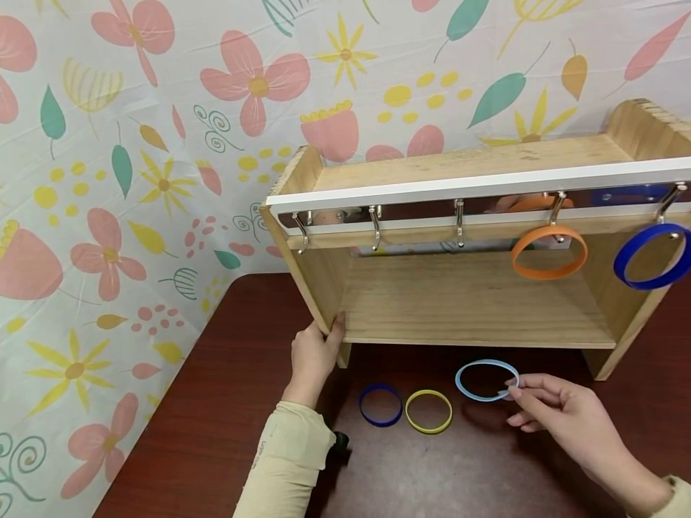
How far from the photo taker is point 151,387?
596 millimetres

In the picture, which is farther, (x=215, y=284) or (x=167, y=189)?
(x=215, y=284)

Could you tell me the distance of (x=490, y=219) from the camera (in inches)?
12.95

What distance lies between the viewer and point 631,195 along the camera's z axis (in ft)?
0.999

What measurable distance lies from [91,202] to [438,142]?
525 mm

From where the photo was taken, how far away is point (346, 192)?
0.321m

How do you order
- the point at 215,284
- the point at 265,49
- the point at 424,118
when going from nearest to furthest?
the point at 265,49 → the point at 424,118 → the point at 215,284

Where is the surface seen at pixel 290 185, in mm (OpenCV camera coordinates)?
(-65, -96, 401)

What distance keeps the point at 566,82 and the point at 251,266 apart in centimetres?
69.6

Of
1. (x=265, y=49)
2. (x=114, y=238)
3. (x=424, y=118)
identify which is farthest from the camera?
(x=114, y=238)

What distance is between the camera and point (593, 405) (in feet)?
1.160

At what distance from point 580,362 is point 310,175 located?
19.86 inches

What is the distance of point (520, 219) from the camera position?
0.322 meters

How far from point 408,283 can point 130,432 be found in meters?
0.528

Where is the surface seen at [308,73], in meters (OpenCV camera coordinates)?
(-0.049, -0.273, 0.454)

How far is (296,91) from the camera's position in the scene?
0.473m

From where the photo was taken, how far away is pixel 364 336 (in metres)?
0.516

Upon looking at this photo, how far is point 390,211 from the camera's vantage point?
668 mm

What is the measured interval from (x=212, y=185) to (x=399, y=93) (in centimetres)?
38.5

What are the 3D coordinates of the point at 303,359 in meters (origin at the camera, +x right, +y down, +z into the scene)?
(-0.060, 0.160, 0.487)

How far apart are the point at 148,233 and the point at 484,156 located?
57.0 cm

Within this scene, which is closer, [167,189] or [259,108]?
[259,108]

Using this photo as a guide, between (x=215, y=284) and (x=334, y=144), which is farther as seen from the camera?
(x=215, y=284)
